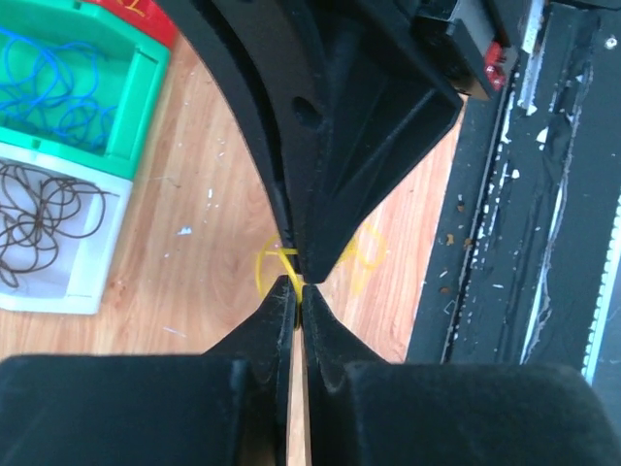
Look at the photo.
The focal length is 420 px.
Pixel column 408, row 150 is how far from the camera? 14.0 centimetres
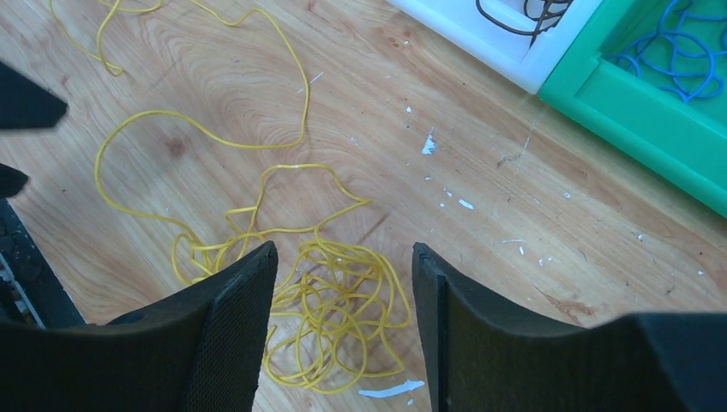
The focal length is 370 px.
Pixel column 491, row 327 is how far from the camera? 6.5 centimetres
